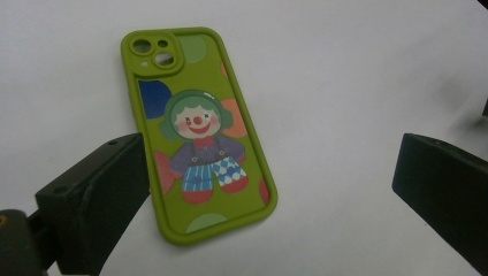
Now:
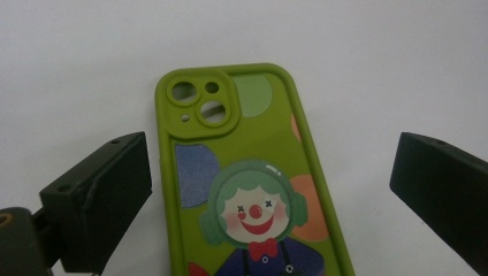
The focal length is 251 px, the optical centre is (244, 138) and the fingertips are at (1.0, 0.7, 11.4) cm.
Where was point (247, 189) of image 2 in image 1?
[191, 107]
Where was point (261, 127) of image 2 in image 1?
[200, 69]
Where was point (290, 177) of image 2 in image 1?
[221, 100]
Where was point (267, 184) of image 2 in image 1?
[205, 104]
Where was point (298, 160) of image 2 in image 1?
[226, 90]
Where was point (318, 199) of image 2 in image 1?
[240, 113]
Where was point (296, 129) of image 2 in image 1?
[224, 71]
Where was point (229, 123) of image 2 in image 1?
[177, 67]
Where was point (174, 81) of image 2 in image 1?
[134, 38]
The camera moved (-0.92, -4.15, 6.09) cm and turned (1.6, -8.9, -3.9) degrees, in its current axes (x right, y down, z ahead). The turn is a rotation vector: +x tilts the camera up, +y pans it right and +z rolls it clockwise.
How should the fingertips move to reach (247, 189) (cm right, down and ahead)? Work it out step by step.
Same point in image 1: (191, 107)
Lens distortion: small
Without the rotation = (191, 107) rotated by (-1.6, 8.9, 3.9) degrees = (233, 112)
Disparity in y = 112 - 189 = -77 px
Pixels from centre = 112 - 138 = -26 px
Depth = (focal length * move down - pixels from centre * move ahead) / disparity = (251 * (-4.15) - (-26) * 6.09) / (-77) = (-1041.65 - (-158.34)) / (-77) = -883.31 / (-77) = 11.5 cm
Right of the camera = (x - centre x) * depth / focal length = (247 - 244) * 11.5 / 251 = 0.1 cm
Down from the camera = (y - centre y) * depth / focal length = (189 - 138) * 11.5 / 251 = 2.3 cm
Offset = (right, down, depth) - fingertips = (0.1, 2.3, 11.5) - (1.0, 0.7, 11.4) = (-0.9, 1.6, 0.1) cm
Between the fingers? maybe
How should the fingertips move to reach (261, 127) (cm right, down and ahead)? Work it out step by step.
Same point in image 1: (200, 69)
Lens distortion: small
Without the rotation = (200, 69) rotated by (-1.6, 8.9, 3.9) degrees = (244, 76)
Disparity in y = 76 - 127 = -51 px
Pixels from centre = 76 - 138 = -62 px
Depth = (focal length * move down - pixels from centre * move ahead) / disparity = (251 * (-4.15) - (-62) * 6.09) / (-51) = (-1041.65 - (-377.58)) / (-51) = -664.07 / (-51) = 13.0 cm
Right of the camera = (x - centre x) * depth / focal length = (261 - 244) * 13.0 / 251 = 0.9 cm
Down from the camera = (y - centre y) * depth / focal length = (127 - 138) * 13.0 / 251 = -0.6 cm
Offset = (right, down, depth) - fingertips = (0.9, -0.6, 13.0) - (1.0, 0.7, 11.4) = (-0.1, -1.3, 1.6) cm
Between the fingers? no
